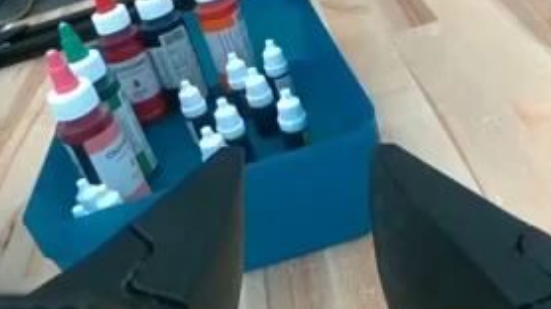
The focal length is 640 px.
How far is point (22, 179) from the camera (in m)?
0.51
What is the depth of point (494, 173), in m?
0.35
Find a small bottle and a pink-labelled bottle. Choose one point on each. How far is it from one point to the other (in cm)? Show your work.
Small bottle: at (294, 121), depth ≈ 40.1 cm
Pink-labelled bottle: at (92, 135), depth ≈ 37.2 cm
Difference in the image plane ≈ 11.9 cm
Depth difference = 40.1 − 37.2 = 2.9 cm
Total distance = √(difference in the image plane² + depth difference²) = √(11.9² + 2.9²) = 12.2 cm
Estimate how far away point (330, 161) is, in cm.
31.1
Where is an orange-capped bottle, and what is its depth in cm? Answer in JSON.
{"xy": [219, 12], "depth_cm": 47.5}
